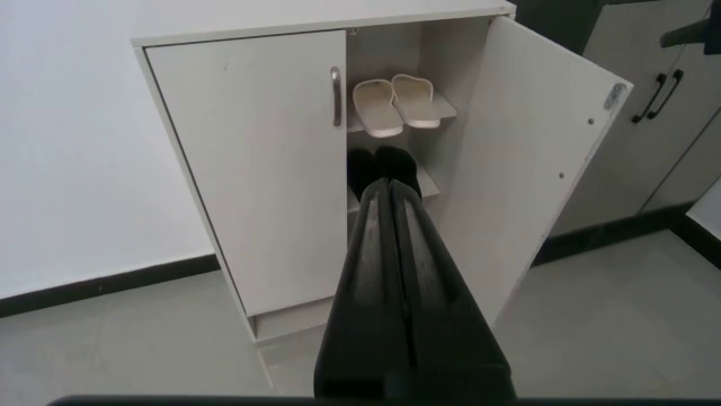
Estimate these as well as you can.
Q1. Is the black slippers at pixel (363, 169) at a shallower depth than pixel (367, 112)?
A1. Nope

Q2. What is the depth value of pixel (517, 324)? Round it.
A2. It's about 1.14m away.

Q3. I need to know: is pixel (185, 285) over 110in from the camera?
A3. Nope

